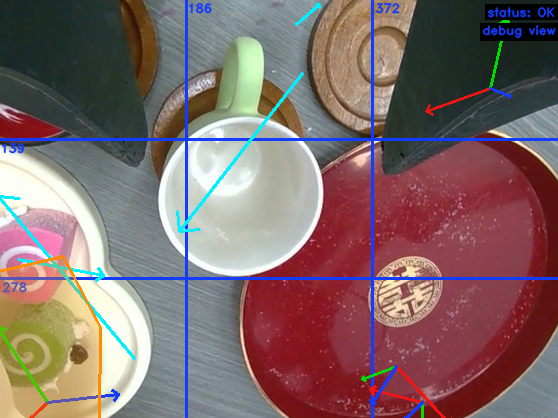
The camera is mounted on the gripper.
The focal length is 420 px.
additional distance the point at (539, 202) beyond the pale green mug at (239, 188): 0.07 meters.
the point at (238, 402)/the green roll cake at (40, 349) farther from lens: The point at (238, 402).
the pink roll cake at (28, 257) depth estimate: 0.26 meters.
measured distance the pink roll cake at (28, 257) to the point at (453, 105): 0.27 meters.
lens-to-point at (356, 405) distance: 0.41 meters.
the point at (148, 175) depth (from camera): 0.30 meters.
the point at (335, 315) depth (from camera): 0.37 meters.
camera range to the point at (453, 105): 0.10 meters.
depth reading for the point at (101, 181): 0.30 meters.
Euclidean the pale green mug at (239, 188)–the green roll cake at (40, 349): 0.18 meters.
